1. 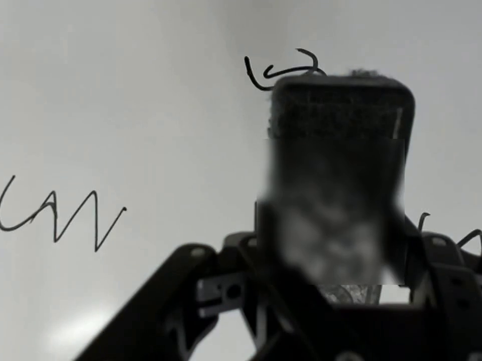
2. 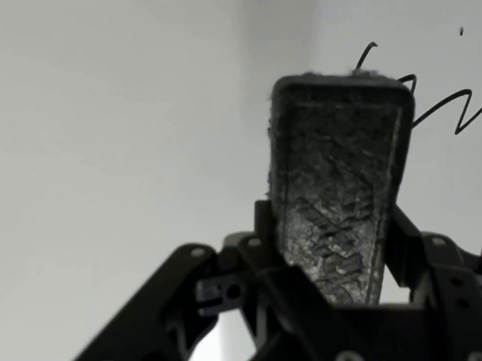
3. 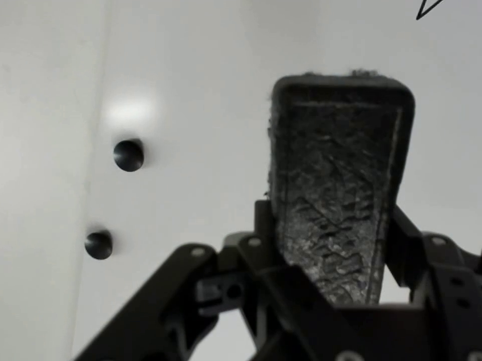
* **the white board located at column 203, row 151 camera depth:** 34.4 centimetres
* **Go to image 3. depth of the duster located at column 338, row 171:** 13.0 centimetres
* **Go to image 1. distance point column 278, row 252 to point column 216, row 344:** 24.3 centimetres
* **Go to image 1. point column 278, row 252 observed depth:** 13.0 centimetres
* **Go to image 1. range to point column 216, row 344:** 33.5 centimetres
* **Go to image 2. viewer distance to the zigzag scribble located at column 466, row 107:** 30.5 centimetres
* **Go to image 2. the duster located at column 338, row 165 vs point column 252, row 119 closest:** the duster located at column 338, row 165
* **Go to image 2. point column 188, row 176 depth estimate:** 30.7 centimetres
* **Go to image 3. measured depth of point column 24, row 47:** 35.9 centimetres
